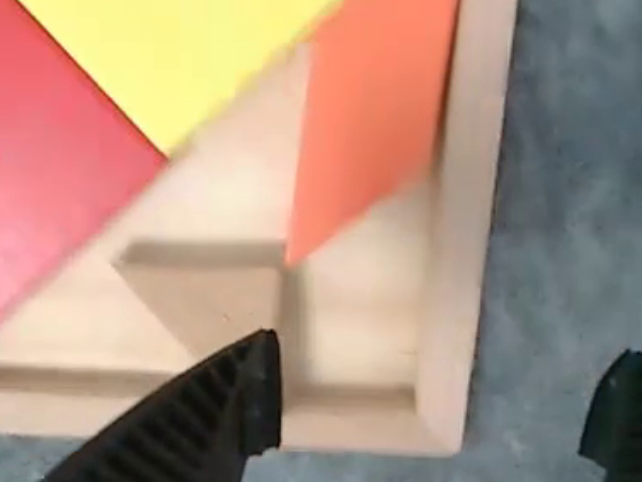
(1) Does the small wood-coloured triangle at pixel x=208, y=285 lie beyond 4 inches of the camera? (yes/no)
Solution: yes
(2) Does the tray at pixel x=467, y=166 lie beyond 8 inches of the camera? (yes/no)
Solution: no
(3) Does the red triangle at pixel x=12, y=184 lie beyond 5 inches of the camera? (yes/no)
Solution: yes
(4) Does pixel x=26, y=421 lie beyond 10 inches of the camera? (yes/no)
Solution: no
(5) Does pixel x=607, y=131 lie beyond 10 inches of the camera? (yes/no)
Solution: no
(6) Does pixel x=315, y=28 lie beyond 4 inches of the camera? (yes/no)
Solution: yes
